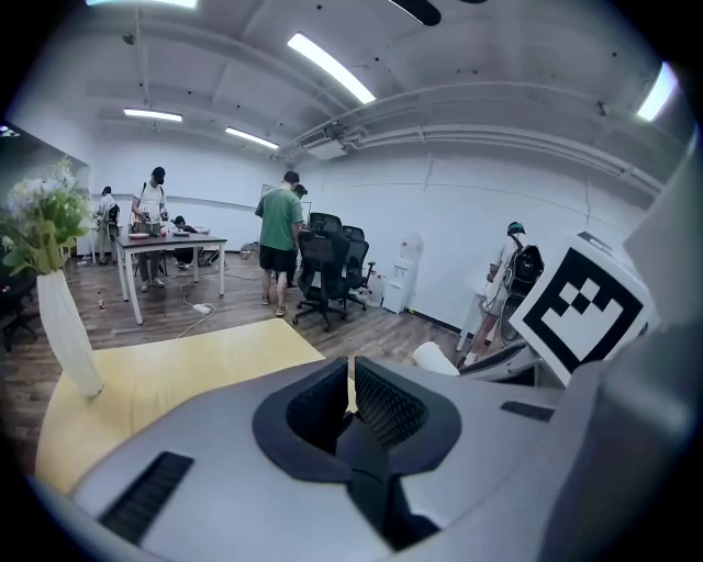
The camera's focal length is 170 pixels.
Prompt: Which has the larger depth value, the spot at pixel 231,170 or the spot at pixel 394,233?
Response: the spot at pixel 231,170

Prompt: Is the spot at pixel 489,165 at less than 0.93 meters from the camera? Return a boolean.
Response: false

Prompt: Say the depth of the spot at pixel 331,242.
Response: roughly 1.42 meters

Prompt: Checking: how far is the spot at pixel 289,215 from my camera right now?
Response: roughly 1.60 meters

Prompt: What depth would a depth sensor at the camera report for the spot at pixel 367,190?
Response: roughly 2.99 meters

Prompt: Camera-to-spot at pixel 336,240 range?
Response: roughly 1.41 meters

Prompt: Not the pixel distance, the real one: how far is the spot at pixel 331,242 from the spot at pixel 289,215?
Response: roughly 0.60 meters

